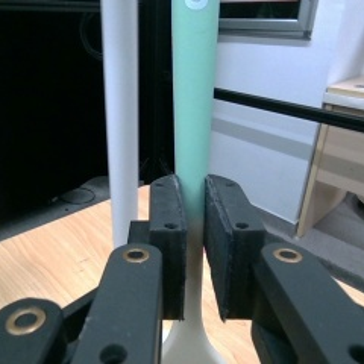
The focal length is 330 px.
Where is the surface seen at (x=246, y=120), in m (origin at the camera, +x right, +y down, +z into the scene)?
(0.315, -0.303, 1.647)

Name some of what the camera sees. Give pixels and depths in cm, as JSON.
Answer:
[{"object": "green handle", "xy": [194, 97], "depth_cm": 8.7}]

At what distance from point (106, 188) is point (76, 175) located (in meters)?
0.203

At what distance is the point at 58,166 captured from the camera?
1.786m

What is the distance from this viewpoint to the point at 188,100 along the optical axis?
87 millimetres

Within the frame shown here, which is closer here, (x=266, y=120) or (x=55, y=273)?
(x=55, y=273)

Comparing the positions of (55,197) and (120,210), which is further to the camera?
(55,197)

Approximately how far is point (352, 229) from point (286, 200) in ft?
1.414

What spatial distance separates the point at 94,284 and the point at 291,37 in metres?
1.299

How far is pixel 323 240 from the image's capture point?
1652mm

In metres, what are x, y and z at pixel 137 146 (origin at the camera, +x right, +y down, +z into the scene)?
(-0.028, -0.022, 0.206)

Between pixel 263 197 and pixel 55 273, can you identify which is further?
pixel 263 197

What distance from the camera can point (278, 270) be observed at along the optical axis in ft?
0.213

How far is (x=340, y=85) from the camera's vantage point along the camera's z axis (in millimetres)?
1377

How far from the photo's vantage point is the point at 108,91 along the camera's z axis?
0.615 feet

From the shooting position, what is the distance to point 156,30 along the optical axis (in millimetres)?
1470

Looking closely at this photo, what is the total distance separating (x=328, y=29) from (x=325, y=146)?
46.7 cm

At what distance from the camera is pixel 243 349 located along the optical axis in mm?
425
